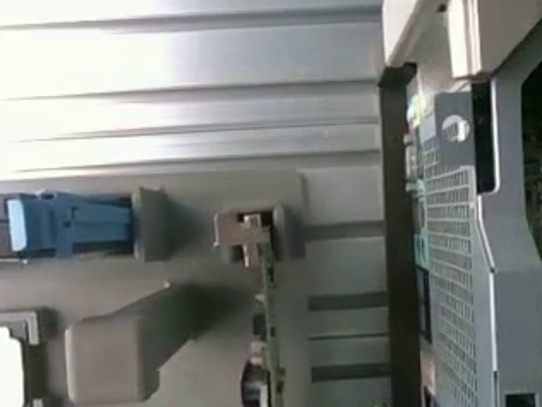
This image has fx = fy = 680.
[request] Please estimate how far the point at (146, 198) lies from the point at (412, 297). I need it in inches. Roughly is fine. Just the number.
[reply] 6
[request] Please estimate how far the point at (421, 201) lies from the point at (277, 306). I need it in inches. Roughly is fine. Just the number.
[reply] 4
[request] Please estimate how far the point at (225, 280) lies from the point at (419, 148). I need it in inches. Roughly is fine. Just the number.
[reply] 5
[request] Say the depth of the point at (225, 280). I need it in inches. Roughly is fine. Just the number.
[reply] 15
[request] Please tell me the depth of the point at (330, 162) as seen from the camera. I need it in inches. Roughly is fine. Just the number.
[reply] 15
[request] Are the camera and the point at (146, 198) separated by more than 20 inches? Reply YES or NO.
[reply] NO
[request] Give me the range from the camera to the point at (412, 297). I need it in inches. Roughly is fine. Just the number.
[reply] 14
